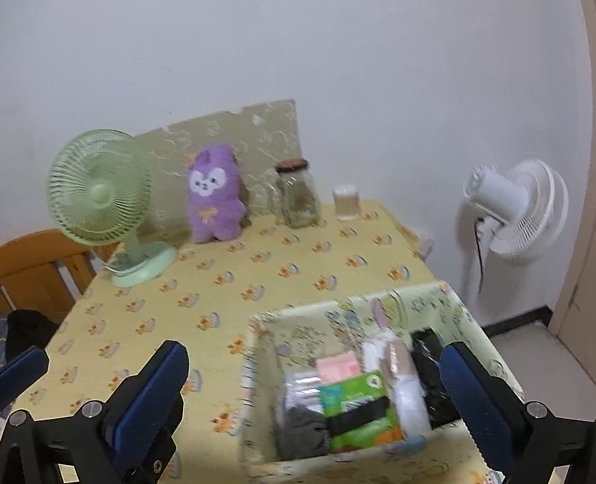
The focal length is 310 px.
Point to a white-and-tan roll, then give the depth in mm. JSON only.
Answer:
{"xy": [403, 380], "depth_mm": 210}

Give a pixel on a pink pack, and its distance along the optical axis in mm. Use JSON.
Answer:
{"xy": [338, 367], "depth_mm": 272}

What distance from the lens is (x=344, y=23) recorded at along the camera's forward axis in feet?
1.915

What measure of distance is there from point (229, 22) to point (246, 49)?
0.282 ft

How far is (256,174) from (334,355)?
21.56 inches

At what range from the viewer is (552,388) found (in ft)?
2.594

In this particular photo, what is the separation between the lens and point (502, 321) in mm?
1048

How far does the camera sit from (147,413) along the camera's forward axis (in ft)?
0.235

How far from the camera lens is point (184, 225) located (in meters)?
0.779

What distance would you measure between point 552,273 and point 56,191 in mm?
1592

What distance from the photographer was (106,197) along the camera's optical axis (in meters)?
0.457

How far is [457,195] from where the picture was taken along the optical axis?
793mm

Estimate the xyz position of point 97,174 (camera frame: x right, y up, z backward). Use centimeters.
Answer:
(-35.0, 12.1, -44.2)

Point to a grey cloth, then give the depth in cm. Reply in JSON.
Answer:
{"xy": [300, 430], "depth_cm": 19.9}

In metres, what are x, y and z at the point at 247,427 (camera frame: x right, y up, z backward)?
(-0.035, -0.122, -0.175)

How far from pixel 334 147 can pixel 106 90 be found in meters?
0.614

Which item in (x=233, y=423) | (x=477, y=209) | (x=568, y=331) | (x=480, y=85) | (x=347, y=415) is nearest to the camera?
(x=347, y=415)

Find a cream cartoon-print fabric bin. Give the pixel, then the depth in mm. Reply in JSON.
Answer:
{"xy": [330, 473], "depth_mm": 145}

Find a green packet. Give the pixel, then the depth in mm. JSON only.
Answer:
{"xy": [356, 401], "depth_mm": 208}

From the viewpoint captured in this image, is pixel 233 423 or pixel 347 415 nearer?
pixel 347 415

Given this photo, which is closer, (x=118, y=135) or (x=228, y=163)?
(x=118, y=135)

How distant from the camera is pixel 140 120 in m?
0.651
